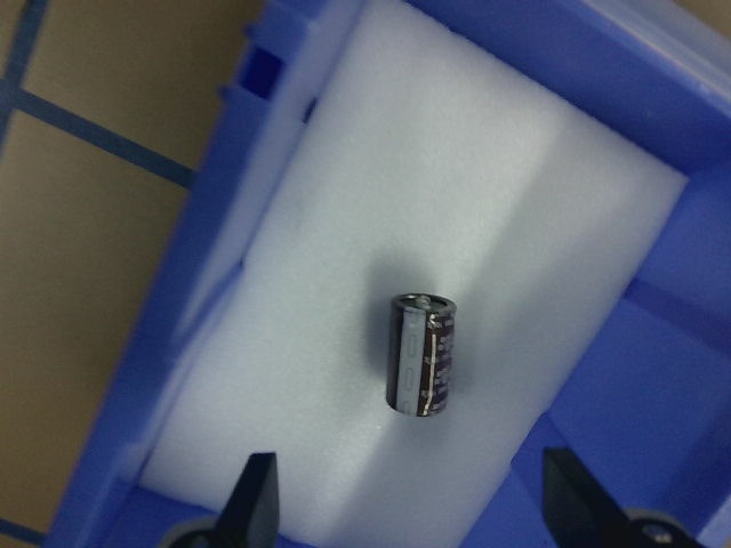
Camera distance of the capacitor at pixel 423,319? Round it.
25 cm
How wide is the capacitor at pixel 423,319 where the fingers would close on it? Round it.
3 cm
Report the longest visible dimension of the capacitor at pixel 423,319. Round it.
6 cm
